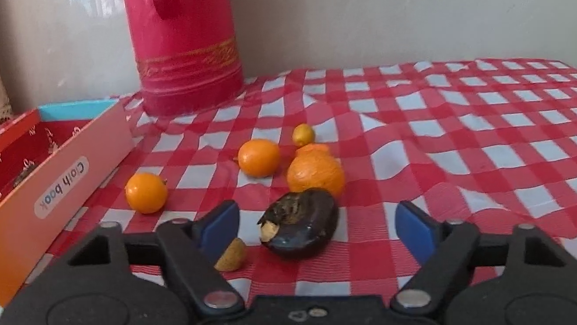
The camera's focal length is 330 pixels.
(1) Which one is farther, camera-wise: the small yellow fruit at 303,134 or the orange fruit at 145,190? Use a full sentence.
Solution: Between the small yellow fruit at 303,134 and the orange fruit at 145,190, the more distant from the lens is the small yellow fruit.
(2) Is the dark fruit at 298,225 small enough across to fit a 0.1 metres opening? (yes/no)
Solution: yes
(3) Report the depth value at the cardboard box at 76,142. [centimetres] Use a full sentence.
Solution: In this image, the depth of the cardboard box at 76,142 is roughly 23.1 centimetres.
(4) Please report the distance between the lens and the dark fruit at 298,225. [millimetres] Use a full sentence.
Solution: The estimated depth of the dark fruit at 298,225 from the camera is 179 millimetres.
